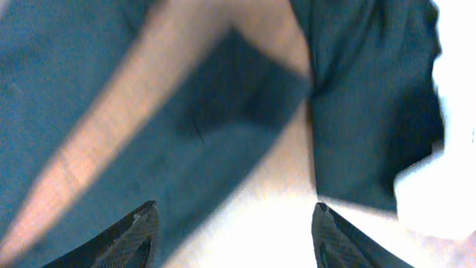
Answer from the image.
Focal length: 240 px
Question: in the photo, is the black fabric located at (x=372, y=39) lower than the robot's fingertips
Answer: No.

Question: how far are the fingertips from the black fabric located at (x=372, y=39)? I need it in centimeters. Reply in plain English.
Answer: 14.3cm, roughly.

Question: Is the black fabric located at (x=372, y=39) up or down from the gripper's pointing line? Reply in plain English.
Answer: Move up.

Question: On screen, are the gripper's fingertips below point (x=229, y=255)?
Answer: No.

